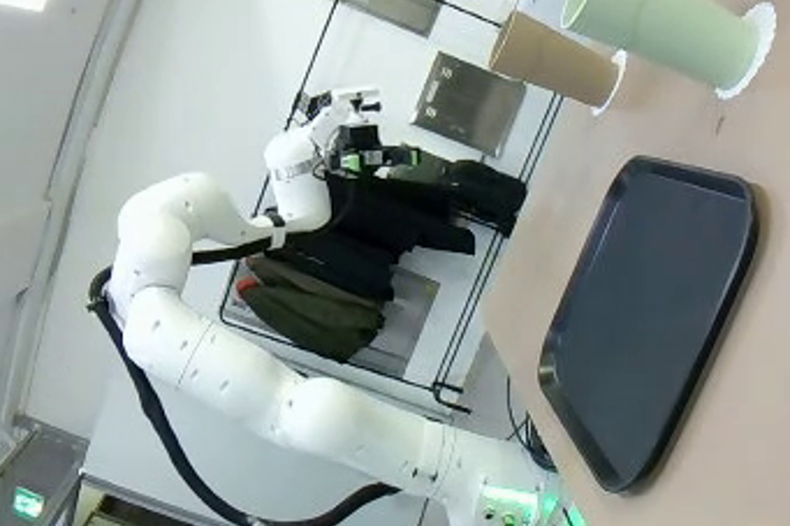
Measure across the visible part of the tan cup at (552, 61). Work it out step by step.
True size ~ 16.1 cm
Edges: (498, 37), (612, 88)
Size in the image = sqrt((612 - 498)**2 + (88 - 37)**2) = 125 px
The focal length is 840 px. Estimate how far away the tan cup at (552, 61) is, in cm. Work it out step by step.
Depth = focal length * true size / size in the image = 840 * 16.1 / 125 = 108.2 cm
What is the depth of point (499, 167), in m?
4.498
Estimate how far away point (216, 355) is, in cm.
108.2
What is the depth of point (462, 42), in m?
4.345
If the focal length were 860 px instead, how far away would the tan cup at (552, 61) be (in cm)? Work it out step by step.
Depth = focal length * true size / size in the image = 860 * 16.1 / 125 = 110.8 cm
